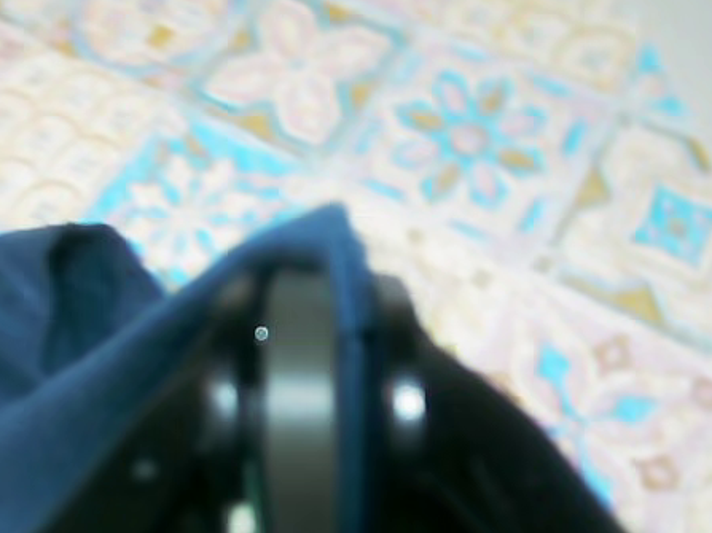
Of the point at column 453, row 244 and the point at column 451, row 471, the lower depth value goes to the point at column 451, row 471.
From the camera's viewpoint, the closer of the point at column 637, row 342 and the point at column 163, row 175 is the point at column 637, row 342.
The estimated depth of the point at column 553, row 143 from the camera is 365 mm.
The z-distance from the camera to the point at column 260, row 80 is 406 mm.
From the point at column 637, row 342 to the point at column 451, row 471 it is 248 mm.
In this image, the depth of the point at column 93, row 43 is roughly 434 mm.
